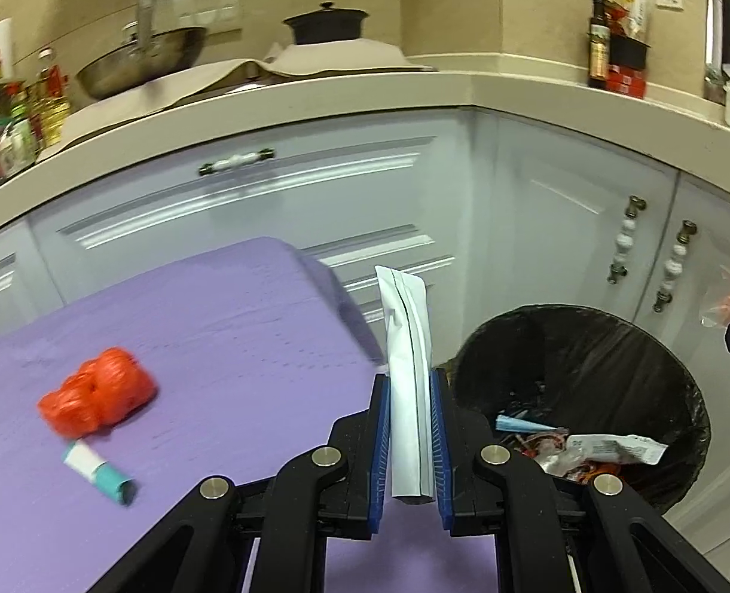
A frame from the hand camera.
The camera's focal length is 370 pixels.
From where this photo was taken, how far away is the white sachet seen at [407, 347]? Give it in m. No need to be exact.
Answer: The estimated depth of the white sachet seen at [407, 347] from the camera is 0.13 meters.
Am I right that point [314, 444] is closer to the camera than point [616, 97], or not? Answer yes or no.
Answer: yes
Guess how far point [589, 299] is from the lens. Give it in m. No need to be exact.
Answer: The depth of point [589, 299] is 0.46 meters.
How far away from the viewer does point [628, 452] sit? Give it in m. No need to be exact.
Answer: Relative to the camera, point [628, 452] sits at a depth of 0.29 meters.
